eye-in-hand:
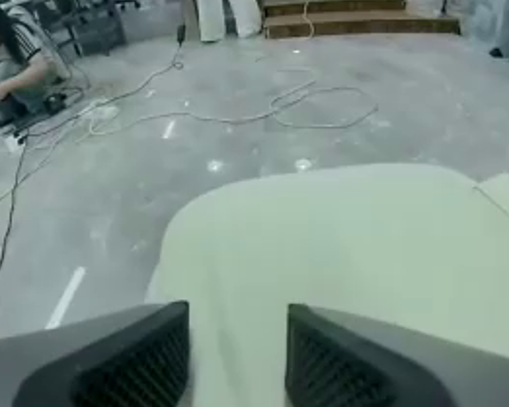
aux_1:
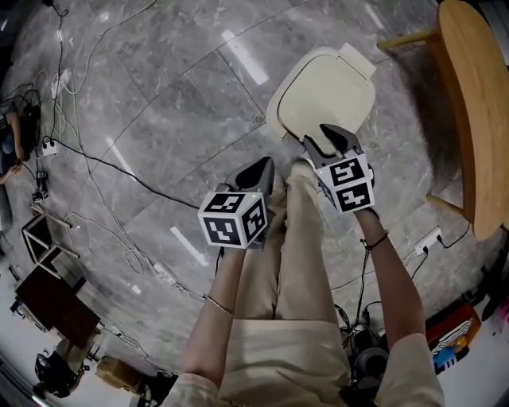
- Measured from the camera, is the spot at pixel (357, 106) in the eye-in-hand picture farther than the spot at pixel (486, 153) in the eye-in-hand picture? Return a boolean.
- true
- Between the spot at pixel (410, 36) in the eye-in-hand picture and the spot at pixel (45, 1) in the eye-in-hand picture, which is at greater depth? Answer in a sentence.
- Comparing the spot at pixel (45, 1) in the eye-in-hand picture and the spot at pixel (410, 36) in the eye-in-hand picture, the more distant object is the spot at pixel (45, 1) in the eye-in-hand picture.
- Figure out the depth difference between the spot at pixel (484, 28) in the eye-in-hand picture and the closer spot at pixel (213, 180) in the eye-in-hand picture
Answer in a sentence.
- The additional distance from the camera to the spot at pixel (484, 28) in the eye-in-hand picture, beyond the spot at pixel (213, 180) in the eye-in-hand picture, is 49.1 cm.
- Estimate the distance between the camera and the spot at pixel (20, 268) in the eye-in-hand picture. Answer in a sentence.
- As far as I can tell, the spot at pixel (20, 268) in the eye-in-hand picture is 70.5 cm from the camera.
